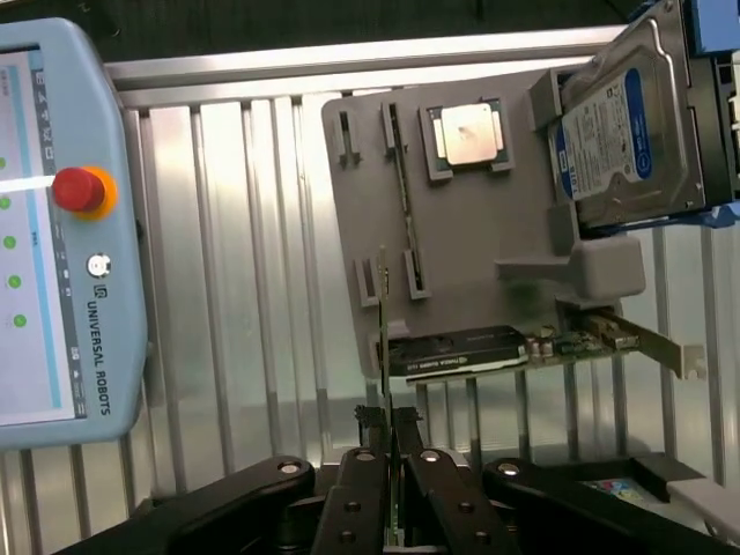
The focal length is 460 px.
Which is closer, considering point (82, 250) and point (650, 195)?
point (650, 195)

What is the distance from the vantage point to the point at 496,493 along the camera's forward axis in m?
0.10

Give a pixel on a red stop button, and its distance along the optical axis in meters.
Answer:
(79, 189), 0.290 meters

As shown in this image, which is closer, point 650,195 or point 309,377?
point 650,195

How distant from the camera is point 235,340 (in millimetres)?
357

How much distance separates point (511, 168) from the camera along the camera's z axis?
33.9 centimetres

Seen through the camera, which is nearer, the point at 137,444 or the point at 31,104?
the point at 31,104

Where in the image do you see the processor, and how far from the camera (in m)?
(466, 137), 0.335 m

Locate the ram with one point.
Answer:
[383, 312]

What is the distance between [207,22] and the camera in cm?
117.2

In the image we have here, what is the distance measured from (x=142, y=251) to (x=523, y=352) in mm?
289

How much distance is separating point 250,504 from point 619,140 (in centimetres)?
26.6

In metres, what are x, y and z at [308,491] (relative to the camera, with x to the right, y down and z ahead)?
(-0.013, 0.046, 0.100)

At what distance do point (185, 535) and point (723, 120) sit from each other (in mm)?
258

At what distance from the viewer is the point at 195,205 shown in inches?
13.91

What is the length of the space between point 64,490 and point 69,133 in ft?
0.90

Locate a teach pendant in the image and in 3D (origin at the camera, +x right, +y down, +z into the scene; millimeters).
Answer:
[59, 290], at (-218, 6, 317)

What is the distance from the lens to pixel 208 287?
0.35 meters

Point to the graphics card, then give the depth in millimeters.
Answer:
(463, 348), 287 millimeters

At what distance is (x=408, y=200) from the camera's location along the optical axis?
339 mm

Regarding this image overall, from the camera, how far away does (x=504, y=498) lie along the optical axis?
97mm

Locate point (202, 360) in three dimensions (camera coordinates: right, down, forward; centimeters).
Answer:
(-13.0, 6.1, 35.7)

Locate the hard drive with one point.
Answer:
(630, 127)
